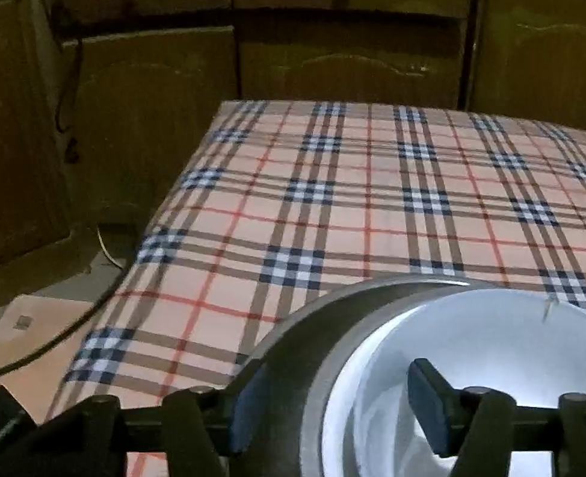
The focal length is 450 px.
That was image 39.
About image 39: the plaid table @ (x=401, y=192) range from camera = 38.6 centimeters
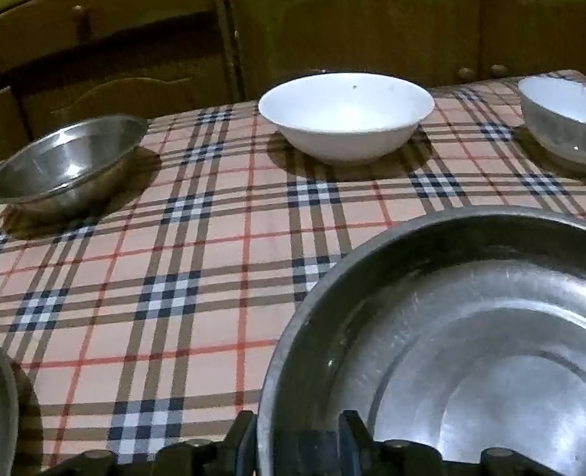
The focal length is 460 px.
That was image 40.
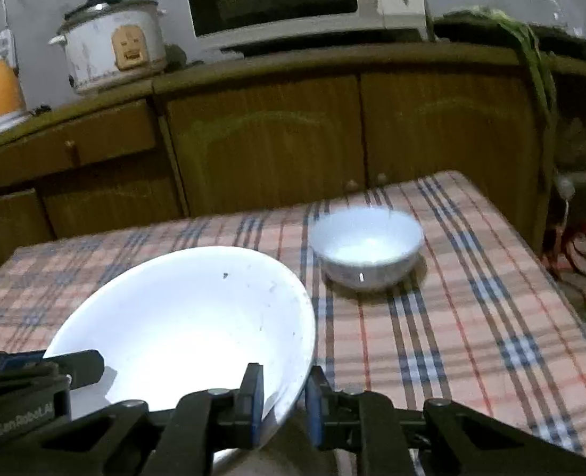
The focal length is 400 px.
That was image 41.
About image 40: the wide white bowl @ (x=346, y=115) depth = 44.6 centimeters
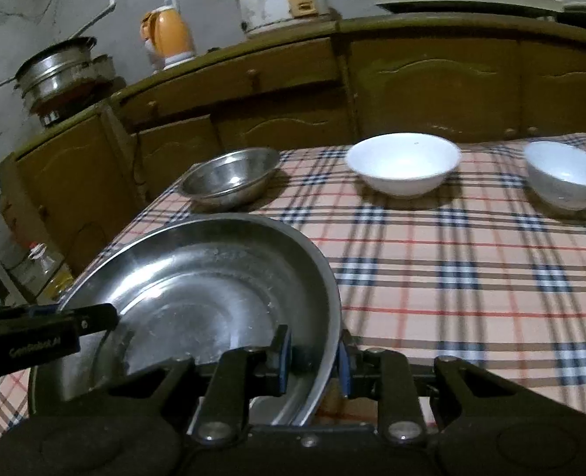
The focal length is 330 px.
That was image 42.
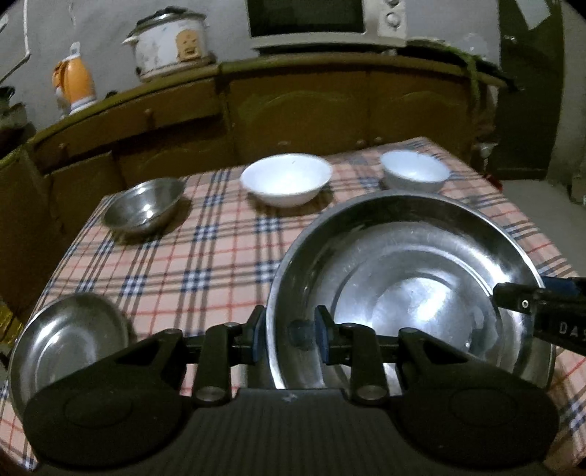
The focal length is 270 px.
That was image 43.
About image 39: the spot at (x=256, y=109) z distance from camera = 55.7 centimeters
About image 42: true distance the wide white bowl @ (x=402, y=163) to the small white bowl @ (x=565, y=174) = 24.7 centimeters
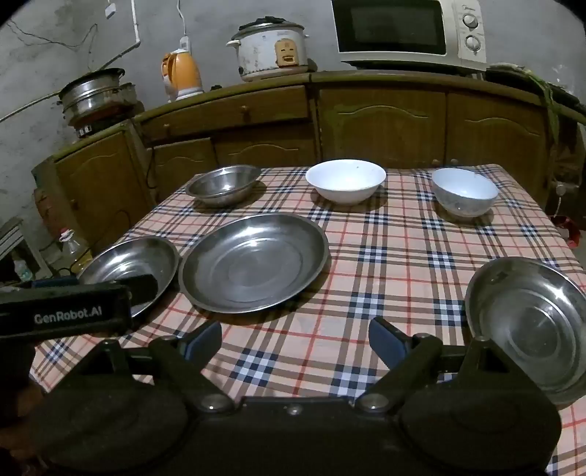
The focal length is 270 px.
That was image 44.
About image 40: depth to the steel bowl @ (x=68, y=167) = 43.5 centimeters
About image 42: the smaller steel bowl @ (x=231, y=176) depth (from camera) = 54.2 centimeters
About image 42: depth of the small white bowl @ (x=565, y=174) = 32.6 centimeters
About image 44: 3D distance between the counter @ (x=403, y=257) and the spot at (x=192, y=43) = 152.5 centimeters
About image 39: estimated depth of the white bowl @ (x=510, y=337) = 16.5 centimeters
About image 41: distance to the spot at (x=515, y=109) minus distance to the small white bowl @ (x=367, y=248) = 16.7 centimeters
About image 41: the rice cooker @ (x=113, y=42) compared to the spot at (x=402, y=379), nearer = the spot at (x=402, y=379)
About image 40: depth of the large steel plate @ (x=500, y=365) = 18.4 centimeters
